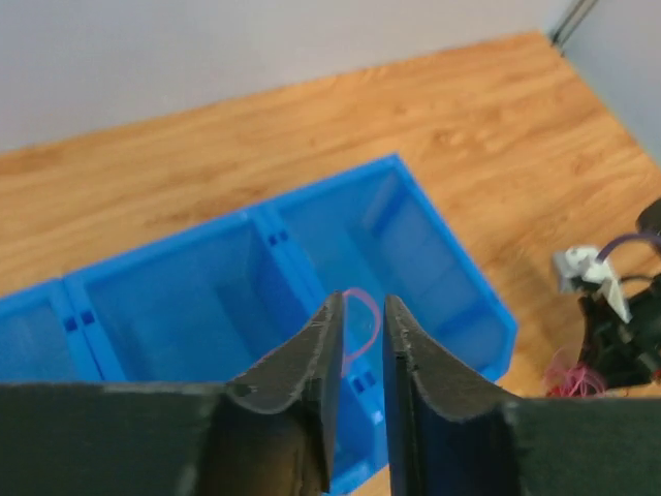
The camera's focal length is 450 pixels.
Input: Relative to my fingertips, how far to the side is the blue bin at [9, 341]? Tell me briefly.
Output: Probably 255 millimeters left.
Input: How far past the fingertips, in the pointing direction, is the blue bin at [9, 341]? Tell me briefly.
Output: Estimated 68 millimeters.
